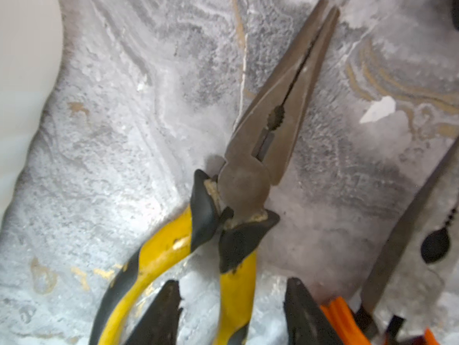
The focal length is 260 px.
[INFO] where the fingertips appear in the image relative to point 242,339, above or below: above
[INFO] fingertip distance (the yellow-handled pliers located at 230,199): 35 millimeters
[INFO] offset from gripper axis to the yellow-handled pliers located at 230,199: left 3 millimeters / up 34 millimeters
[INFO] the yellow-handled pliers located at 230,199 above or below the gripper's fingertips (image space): above
